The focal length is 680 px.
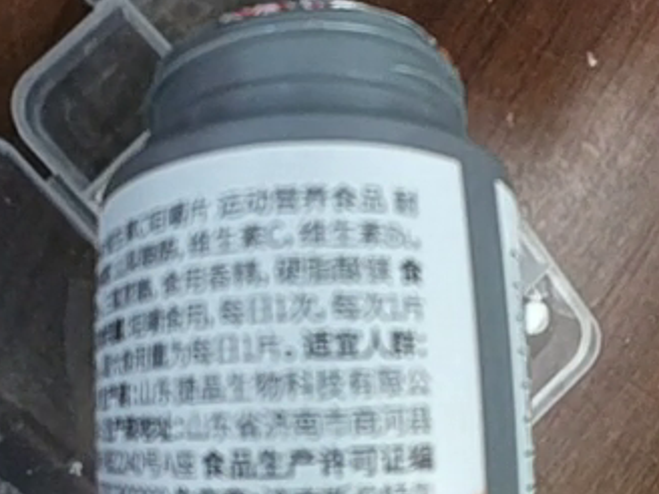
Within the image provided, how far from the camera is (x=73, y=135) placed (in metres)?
0.135

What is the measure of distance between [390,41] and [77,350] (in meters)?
0.103

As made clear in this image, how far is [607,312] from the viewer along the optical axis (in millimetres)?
166

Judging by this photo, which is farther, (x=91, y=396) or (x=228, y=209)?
(x=91, y=396)

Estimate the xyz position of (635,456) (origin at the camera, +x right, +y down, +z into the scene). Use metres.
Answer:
(0.088, 0.059, 0.173)

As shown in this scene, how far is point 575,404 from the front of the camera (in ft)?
0.549

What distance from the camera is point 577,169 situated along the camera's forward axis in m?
0.160

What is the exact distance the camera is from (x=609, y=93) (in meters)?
0.160

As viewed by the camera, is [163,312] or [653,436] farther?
[653,436]

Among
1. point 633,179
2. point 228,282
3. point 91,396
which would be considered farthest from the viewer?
point 633,179

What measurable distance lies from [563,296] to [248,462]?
11.4cm

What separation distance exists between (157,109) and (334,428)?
44 millimetres

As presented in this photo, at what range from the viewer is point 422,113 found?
0.234 ft

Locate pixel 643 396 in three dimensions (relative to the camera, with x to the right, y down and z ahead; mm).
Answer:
(88, 41, 172)

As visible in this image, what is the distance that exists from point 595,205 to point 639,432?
0.067 metres

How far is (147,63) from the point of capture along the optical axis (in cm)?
13.6

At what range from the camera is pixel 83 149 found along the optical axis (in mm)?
135

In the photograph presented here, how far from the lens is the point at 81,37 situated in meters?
0.121

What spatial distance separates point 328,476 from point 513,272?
29mm

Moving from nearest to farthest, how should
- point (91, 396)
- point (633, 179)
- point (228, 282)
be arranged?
point (228, 282) → point (91, 396) → point (633, 179)

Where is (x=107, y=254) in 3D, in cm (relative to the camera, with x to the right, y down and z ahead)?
(-2.3, 0.1, 6.8)

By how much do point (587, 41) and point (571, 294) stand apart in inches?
2.52

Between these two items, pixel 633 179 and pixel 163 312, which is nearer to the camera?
pixel 163 312
